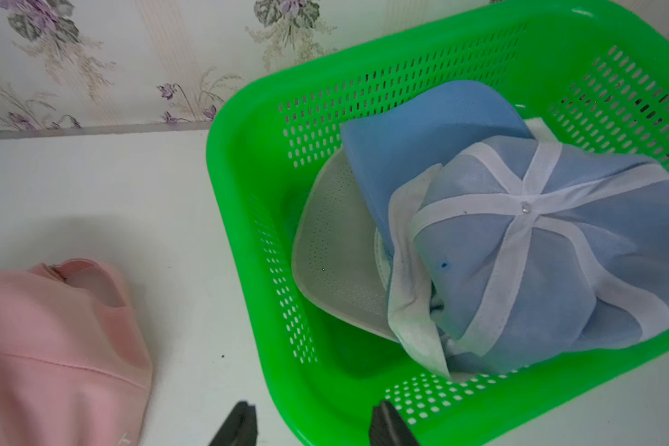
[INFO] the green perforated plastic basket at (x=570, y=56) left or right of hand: right
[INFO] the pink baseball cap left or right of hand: left
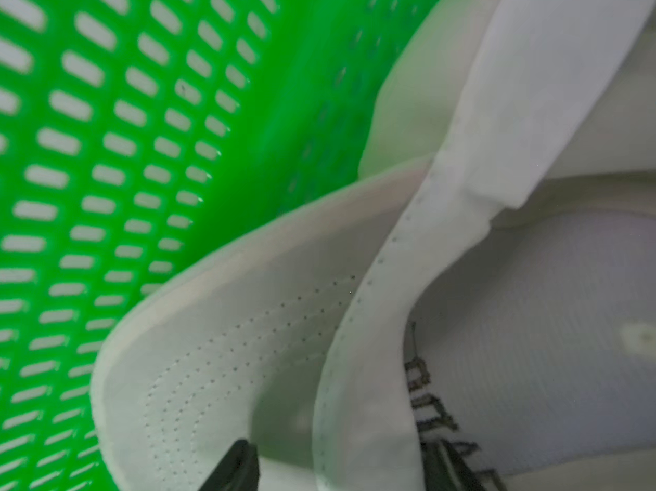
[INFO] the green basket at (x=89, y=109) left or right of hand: left
